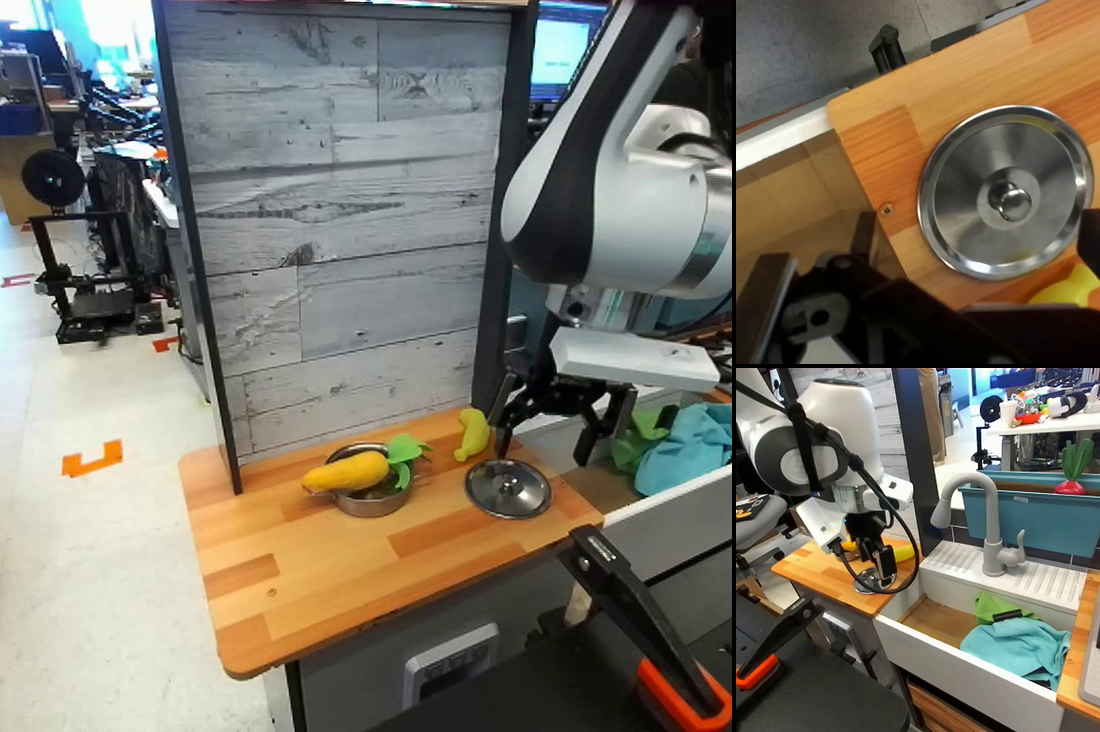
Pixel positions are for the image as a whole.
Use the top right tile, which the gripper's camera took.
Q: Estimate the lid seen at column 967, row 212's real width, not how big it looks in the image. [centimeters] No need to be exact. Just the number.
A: 10
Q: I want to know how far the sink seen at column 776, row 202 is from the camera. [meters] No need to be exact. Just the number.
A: 0.28
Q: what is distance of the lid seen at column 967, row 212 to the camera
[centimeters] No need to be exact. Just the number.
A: 20
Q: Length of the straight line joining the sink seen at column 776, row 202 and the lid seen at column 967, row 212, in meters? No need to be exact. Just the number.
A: 0.16
